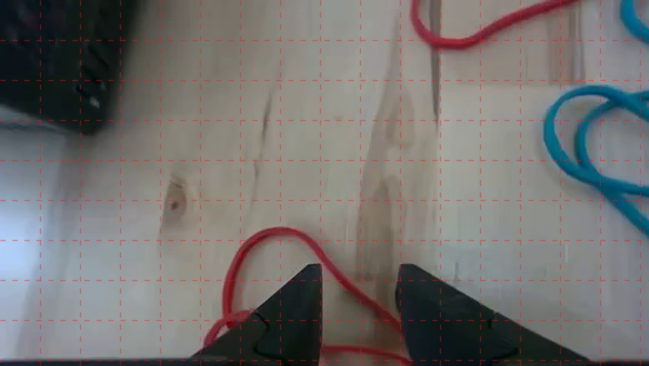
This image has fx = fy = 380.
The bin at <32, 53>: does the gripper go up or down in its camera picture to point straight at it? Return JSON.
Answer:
{"value": "up"}
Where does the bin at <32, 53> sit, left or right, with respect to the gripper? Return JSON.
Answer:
{"value": "left"}
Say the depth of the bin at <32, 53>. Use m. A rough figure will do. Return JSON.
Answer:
{"value_m": 0.11}
